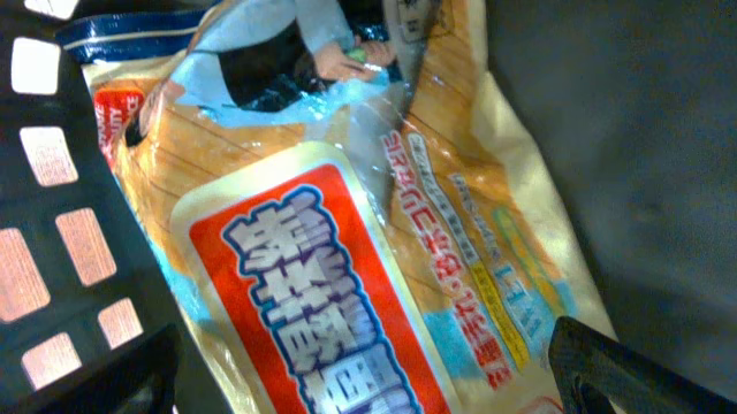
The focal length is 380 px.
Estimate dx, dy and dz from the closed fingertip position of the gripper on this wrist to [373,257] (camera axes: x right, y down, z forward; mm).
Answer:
(2, -20, 8)

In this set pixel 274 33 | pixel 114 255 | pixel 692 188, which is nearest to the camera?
pixel 274 33

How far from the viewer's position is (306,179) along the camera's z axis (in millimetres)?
100

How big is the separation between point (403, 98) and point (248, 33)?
42 millimetres

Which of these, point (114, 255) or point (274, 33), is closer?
point (274, 33)

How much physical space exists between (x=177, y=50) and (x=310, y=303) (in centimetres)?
9.2

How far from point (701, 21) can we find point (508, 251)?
0.08 meters

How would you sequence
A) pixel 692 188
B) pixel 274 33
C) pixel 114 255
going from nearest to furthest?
pixel 274 33, pixel 692 188, pixel 114 255

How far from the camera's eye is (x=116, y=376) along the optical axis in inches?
2.78

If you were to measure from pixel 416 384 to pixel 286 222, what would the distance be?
5.8 cm

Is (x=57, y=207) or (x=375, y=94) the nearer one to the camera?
(x=375, y=94)

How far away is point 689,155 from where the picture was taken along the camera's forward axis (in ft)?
0.36

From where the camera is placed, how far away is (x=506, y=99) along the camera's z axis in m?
0.11

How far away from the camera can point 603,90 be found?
110 millimetres

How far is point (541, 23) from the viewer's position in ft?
0.36

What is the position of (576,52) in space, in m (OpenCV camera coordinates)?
(0.061, -0.046, 0.109)

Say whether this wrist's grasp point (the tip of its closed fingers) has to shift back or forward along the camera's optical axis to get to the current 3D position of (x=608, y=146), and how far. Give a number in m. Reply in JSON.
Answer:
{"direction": "forward", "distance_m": 0.018}

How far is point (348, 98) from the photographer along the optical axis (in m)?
0.10

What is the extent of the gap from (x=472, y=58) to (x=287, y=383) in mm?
103

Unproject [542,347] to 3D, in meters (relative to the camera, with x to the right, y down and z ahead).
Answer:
(0.052, 0.042, 0.111)

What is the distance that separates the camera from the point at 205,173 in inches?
3.78

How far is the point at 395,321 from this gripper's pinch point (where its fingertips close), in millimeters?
12

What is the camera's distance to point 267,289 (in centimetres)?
9.9

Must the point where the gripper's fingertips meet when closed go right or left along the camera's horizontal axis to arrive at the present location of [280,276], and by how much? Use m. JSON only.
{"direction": "left", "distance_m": 0.023}

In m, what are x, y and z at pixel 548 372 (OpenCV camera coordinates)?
(0.053, 0.049, 0.111)
